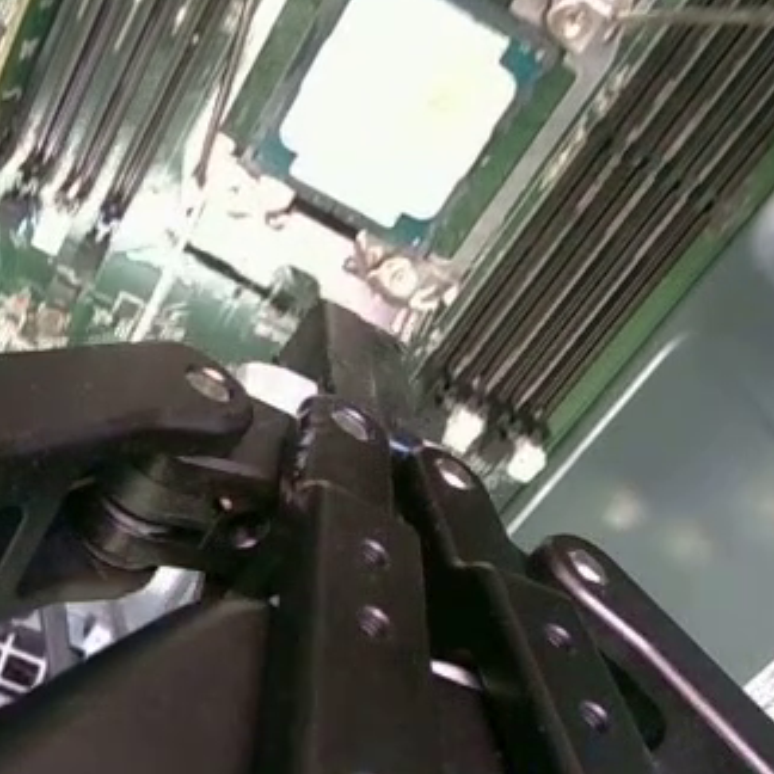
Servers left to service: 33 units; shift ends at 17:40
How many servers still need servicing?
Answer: There are 33 units left to service.
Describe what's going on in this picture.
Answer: A black mechanical gripper reaches over a green circuit board. The board has a bright, square metal-topped chip near the top, with rows of long dark slots on both sides of it. A smooth grey-green surface is visible to the right.
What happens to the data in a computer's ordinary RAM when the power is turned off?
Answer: It is lost, because ordinary RAM needs power to keep its data.
How far is the cpu at (400, 96) from where the picture was taken? (Unit: centimetres) Round it.
Answer: 21
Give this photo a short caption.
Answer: Black gripper over a computer motherboard
What's the cpu at (400, 96)'s width? (Unit: centimetres) Round it.
Answer: 4
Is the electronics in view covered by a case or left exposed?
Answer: It is left exposed.
